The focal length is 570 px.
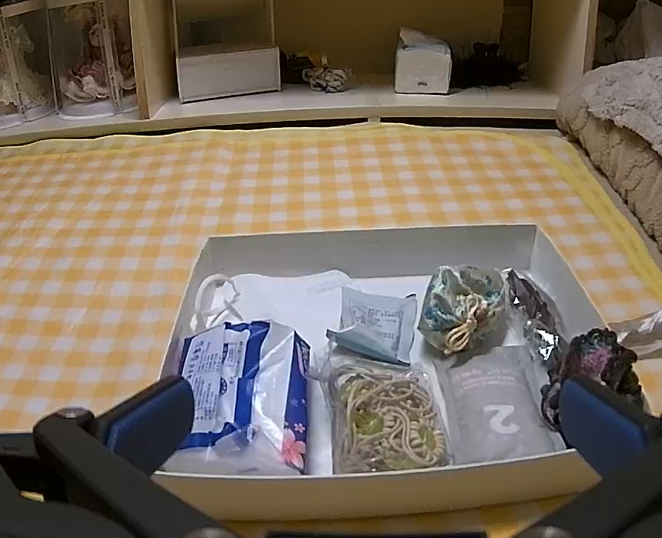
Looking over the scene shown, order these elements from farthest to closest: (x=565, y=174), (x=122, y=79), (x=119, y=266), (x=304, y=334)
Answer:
1. (x=122, y=79)
2. (x=565, y=174)
3. (x=119, y=266)
4. (x=304, y=334)

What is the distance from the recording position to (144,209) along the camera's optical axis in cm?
65.7

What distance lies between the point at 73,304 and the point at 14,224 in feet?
0.65

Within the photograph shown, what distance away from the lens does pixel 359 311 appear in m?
0.49

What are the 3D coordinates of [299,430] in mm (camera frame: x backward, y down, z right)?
(-348, 101, -21)

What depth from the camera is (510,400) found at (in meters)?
0.36

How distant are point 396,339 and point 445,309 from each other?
0.169 ft

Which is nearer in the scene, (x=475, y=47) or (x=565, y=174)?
(x=565, y=174)

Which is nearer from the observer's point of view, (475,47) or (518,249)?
(518,249)

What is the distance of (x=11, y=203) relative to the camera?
26.30 inches

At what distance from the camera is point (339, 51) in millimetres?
1012

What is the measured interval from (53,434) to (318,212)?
0.57 meters

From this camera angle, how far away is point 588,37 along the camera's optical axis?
77.2cm

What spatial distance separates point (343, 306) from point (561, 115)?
0.51m

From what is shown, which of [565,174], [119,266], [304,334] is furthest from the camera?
[565,174]

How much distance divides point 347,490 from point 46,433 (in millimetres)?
246

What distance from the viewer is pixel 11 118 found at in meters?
0.88

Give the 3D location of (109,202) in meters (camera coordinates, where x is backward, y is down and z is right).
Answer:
(-0.669, -0.080, -0.276)

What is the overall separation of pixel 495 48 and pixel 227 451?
0.90 m

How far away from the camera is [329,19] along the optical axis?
979 millimetres

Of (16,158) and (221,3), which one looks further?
(221,3)

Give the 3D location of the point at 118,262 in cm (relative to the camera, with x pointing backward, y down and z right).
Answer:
(-57.0, -0.5, -22.4)

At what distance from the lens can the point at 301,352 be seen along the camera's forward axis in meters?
0.40
